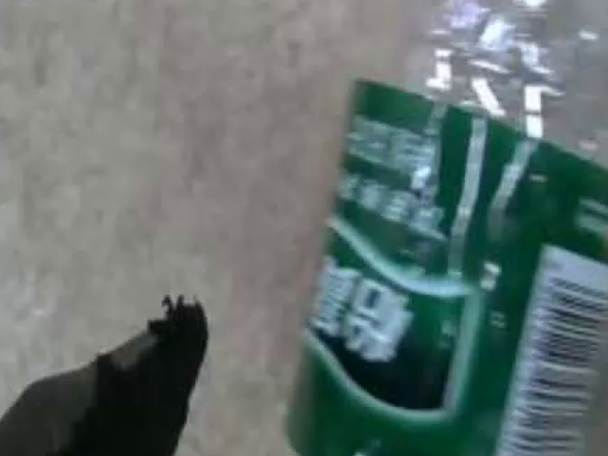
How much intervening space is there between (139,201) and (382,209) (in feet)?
0.322

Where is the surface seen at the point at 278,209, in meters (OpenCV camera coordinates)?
(-0.006, -0.003, 0.186)

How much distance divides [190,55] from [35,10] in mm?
45

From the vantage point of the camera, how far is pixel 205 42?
0.633 feet

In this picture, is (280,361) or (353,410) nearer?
(353,410)

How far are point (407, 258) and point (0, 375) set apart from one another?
0.141 m

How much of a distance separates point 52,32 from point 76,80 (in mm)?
12

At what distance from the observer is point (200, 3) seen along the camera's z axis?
0.636 ft

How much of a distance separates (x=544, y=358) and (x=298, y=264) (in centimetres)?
8.5

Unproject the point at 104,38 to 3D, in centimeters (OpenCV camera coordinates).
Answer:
(-5.1, -3.7, 20.1)

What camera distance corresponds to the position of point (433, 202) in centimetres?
11.2

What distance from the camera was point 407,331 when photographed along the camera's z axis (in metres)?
0.113

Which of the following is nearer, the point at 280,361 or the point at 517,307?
the point at 517,307

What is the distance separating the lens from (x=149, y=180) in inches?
7.73

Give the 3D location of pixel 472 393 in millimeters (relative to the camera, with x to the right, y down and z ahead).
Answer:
(28, 21, 110)

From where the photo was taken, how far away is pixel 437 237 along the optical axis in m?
0.111

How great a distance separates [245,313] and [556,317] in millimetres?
96

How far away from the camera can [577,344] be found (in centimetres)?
11.3

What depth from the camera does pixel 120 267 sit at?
0.649 ft

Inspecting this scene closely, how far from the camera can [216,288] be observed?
0.190 meters
